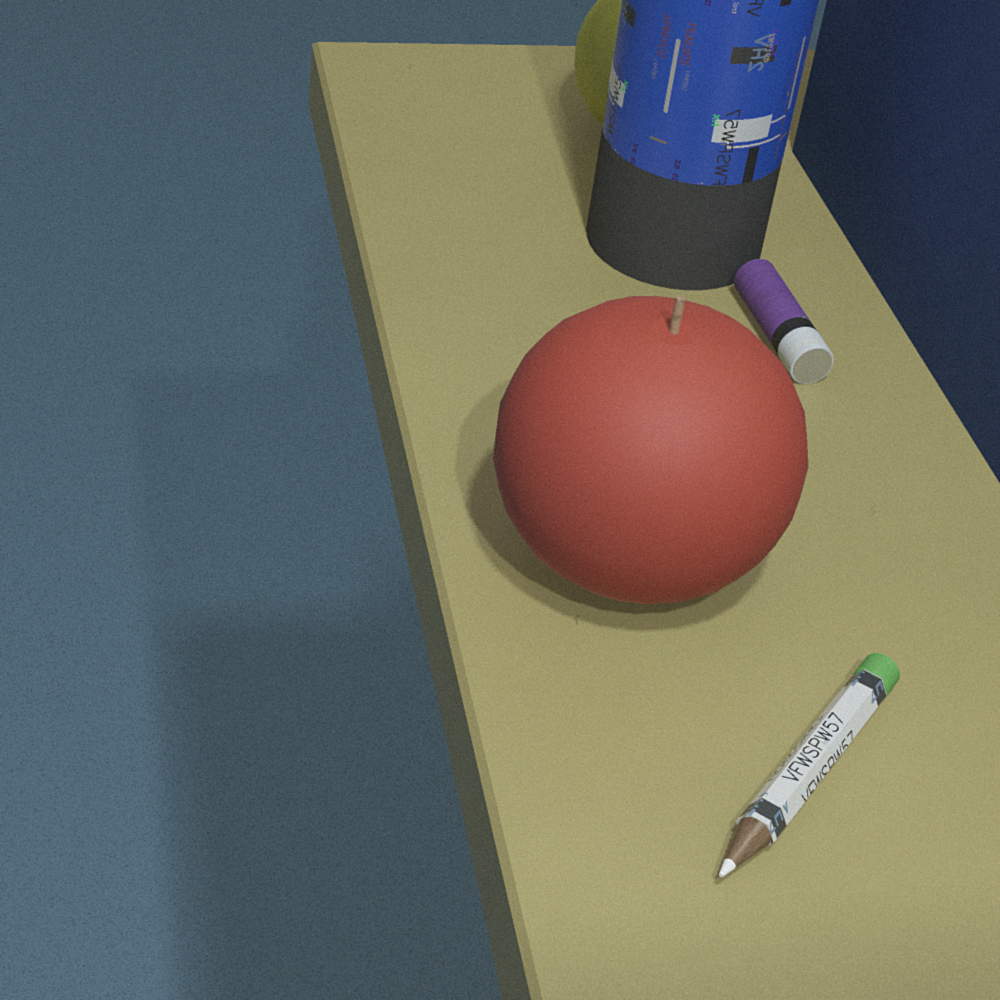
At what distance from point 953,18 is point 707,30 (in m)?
0.076

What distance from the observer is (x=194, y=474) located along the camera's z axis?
6.271 ft

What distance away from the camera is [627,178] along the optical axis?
2.116ft

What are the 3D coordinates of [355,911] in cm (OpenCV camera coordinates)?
(-11.0, 31.4, 153.4)

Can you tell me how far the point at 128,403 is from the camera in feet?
6.510

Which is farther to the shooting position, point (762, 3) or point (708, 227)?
point (708, 227)

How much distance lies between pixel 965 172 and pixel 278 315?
5.143 feet

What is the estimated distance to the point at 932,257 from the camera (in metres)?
0.634

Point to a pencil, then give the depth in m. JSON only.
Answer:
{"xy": [811, 759], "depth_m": 0.489}

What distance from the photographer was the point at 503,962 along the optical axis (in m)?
0.468

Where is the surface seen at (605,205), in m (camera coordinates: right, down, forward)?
(0.035, -0.097, 0.659)

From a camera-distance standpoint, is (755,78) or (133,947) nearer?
(755,78)

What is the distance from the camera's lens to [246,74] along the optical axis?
252.3 centimetres

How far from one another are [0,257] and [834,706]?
5.873 ft

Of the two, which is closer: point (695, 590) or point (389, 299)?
point (695, 590)

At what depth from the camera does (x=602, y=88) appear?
703 millimetres

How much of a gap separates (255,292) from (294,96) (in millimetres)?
437

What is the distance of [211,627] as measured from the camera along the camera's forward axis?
1.754m
